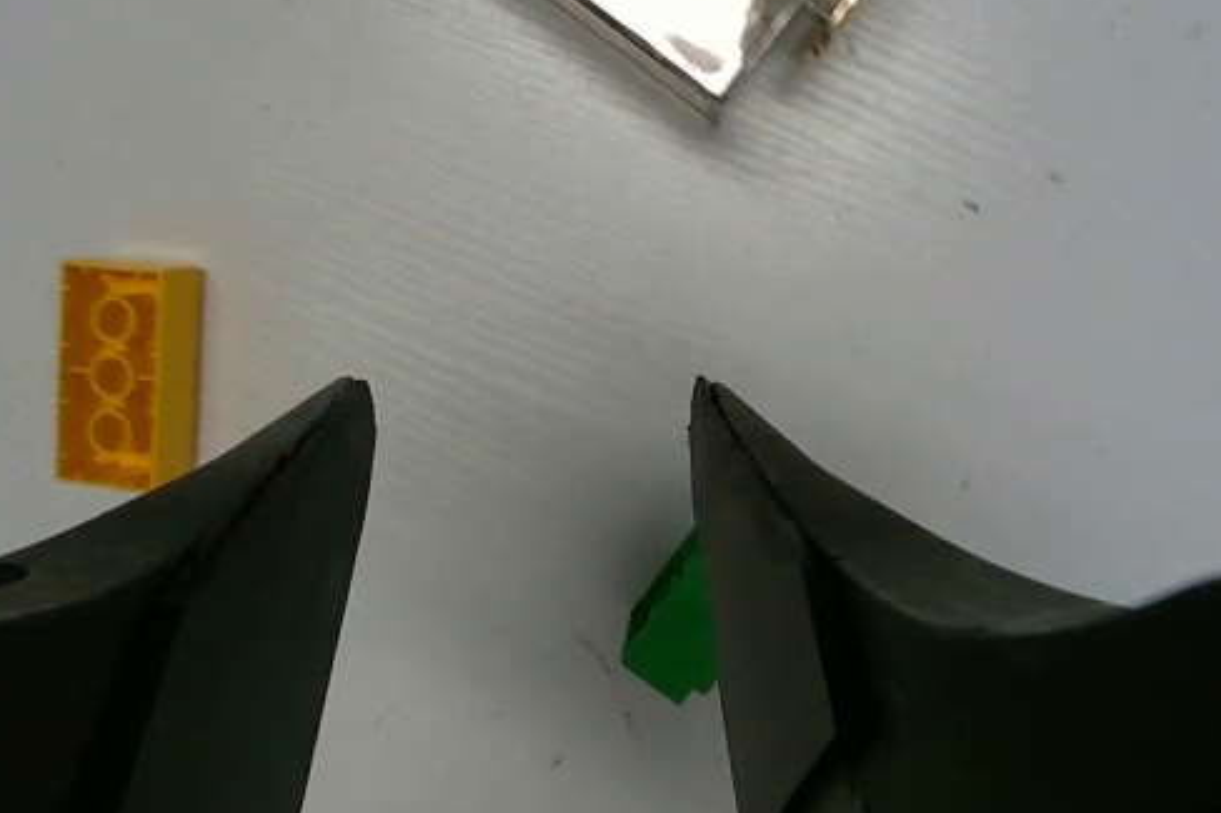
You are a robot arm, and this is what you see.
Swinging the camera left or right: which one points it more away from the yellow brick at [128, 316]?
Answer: right
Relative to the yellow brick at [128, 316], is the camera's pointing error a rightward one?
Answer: yes
